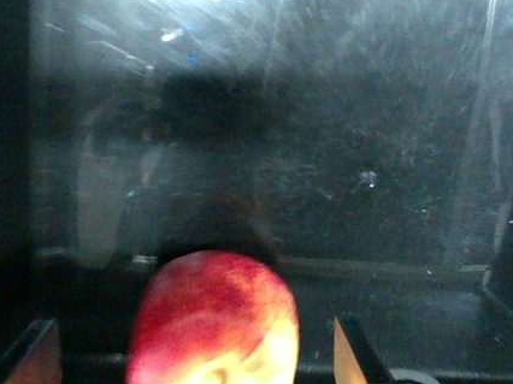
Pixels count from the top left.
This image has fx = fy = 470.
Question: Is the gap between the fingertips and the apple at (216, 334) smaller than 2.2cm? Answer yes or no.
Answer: yes

